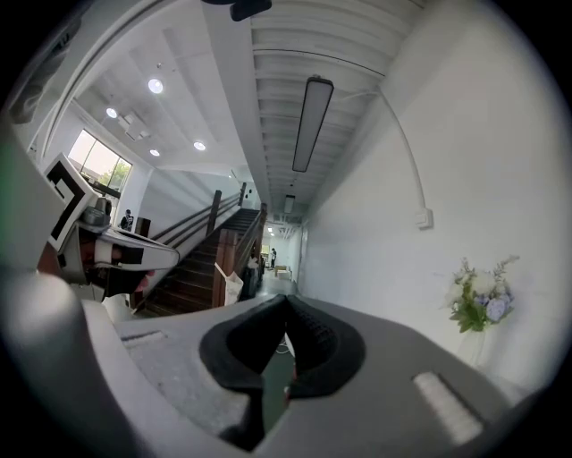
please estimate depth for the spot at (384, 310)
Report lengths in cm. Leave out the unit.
68.9

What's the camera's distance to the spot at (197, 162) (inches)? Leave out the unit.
195.6

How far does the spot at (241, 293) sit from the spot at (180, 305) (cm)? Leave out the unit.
120.6

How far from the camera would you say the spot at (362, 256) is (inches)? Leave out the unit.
42.4

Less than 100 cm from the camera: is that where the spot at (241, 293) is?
No

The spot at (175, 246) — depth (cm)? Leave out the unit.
209.9

